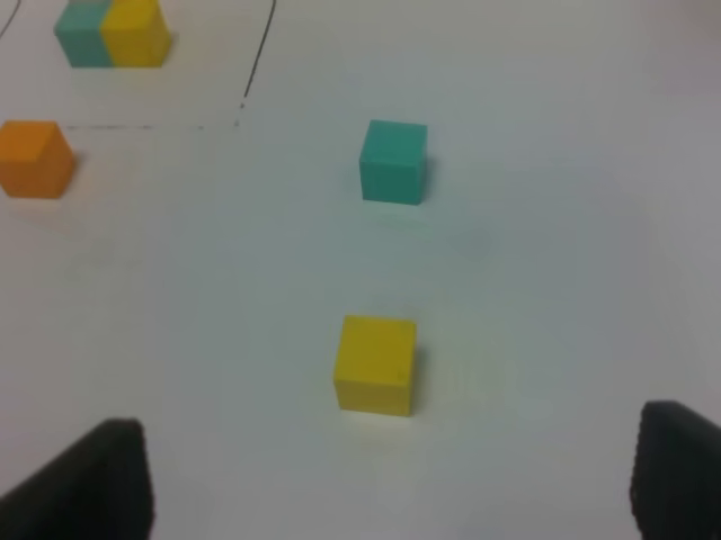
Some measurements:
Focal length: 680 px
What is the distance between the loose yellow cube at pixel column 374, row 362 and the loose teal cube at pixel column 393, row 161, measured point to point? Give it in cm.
It comes to 14.0 centimetres.
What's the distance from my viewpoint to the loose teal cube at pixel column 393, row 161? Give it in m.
0.406 metres or so.
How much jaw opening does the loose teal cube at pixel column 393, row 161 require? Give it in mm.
That'd be about 40 millimetres.
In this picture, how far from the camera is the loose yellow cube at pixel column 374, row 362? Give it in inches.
Depth: 12.6 inches.
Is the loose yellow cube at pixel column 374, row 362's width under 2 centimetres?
No.
